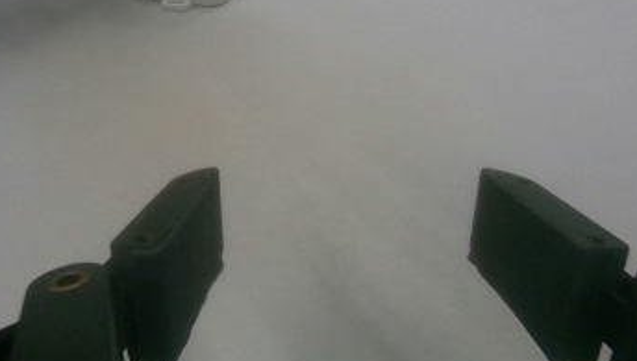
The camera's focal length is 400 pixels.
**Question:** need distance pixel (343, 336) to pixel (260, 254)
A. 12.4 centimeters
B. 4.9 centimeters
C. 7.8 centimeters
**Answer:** B.

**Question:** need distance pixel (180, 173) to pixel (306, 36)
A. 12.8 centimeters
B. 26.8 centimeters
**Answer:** A.

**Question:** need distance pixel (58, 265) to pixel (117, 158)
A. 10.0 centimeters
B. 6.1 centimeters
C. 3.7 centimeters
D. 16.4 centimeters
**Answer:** B.

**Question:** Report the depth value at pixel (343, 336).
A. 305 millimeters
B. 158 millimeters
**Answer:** B.

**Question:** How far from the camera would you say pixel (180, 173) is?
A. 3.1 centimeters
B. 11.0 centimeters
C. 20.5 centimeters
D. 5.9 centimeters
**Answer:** C.

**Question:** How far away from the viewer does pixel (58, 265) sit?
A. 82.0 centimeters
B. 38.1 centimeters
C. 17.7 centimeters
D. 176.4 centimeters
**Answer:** C.

